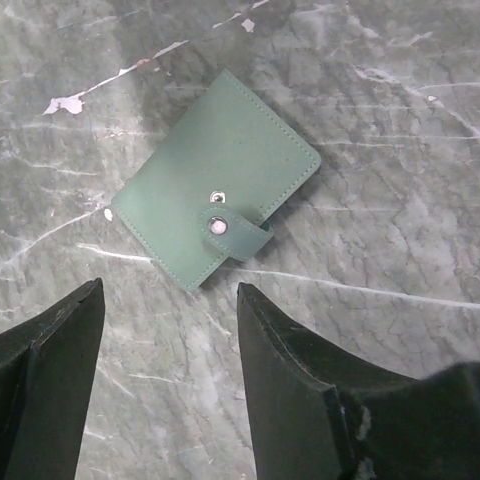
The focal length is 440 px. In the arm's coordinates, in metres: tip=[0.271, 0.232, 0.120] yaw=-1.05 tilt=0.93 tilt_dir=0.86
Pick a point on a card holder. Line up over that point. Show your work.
Card holder: at (231, 162)
Spot straight below the gripper: (253, 269)
Offset right in the picture ≈ -0.007 m
Offset up in the picture ≈ 0.058 m
Picture right, in the arm's axes = (cos(yaw), sin(yaw)) = (cos(-1.05), sin(-1.05)) = (0.498, -0.867)
Picture up, in the arm's axes = (-sin(yaw), cos(yaw)) = (0.867, 0.498)
Move = offset right * picture right + offset up * picture up = -0.007 * (0.498, -0.867) + 0.058 * (0.867, 0.498) = (0.047, 0.035) m
New position = tip + move = (0.271, 0.232) + (0.047, 0.035) = (0.318, 0.267) m
Distance to move = sqrt(0.047^2 + 0.035^2) = 0.059 m
Lined up to begin with (within 0.02 m)? 0.059 >= 0.02, so no
